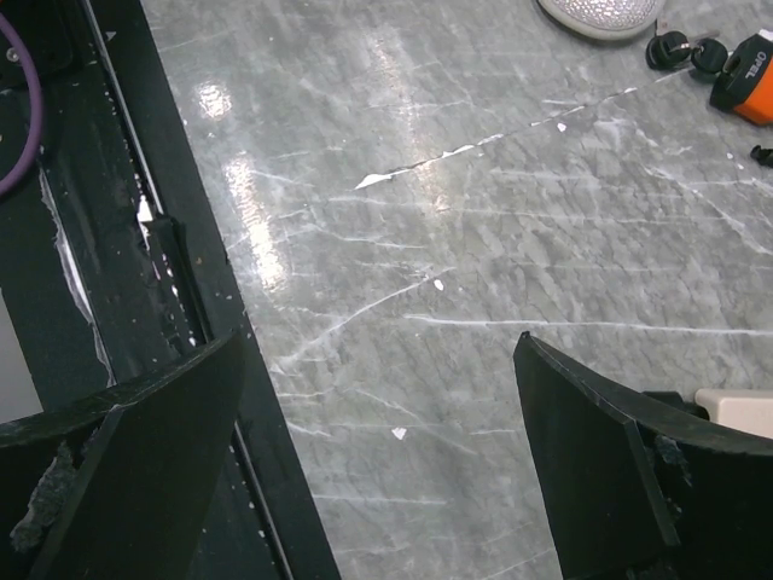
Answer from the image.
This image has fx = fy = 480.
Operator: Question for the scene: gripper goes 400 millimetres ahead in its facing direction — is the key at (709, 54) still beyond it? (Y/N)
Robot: N
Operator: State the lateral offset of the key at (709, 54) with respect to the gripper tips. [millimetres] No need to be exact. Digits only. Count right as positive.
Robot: 218
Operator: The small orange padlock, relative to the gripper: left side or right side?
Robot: right
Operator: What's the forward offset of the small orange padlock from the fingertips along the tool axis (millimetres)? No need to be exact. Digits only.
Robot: 226
